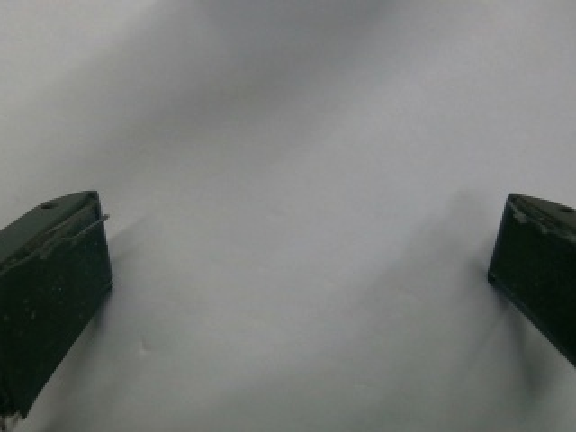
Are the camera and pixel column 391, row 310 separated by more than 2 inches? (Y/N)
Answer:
Y
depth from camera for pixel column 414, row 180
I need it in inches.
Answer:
roughly 4.3 inches
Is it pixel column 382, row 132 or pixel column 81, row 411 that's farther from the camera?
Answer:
pixel column 382, row 132
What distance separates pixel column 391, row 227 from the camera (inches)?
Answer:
roughly 4.1 inches
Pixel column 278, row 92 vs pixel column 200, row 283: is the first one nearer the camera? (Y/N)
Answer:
N
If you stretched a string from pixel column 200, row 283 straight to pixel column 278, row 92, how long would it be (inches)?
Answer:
roughly 2.5 inches
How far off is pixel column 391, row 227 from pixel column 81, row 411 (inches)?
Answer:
roughly 3.4 inches
